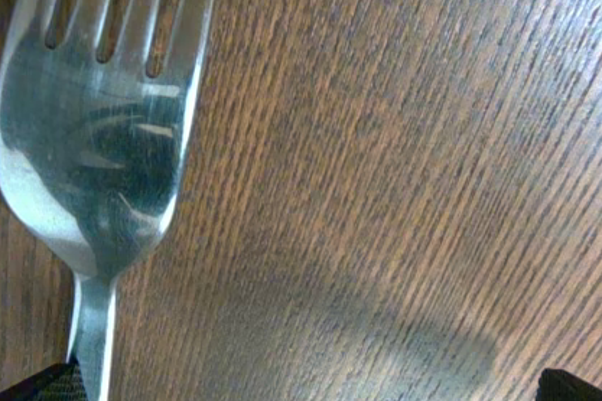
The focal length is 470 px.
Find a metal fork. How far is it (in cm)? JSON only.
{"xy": [90, 117], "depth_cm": 7.9}
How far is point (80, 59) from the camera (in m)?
0.07
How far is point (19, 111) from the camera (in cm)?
7.8
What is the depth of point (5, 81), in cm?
7.6
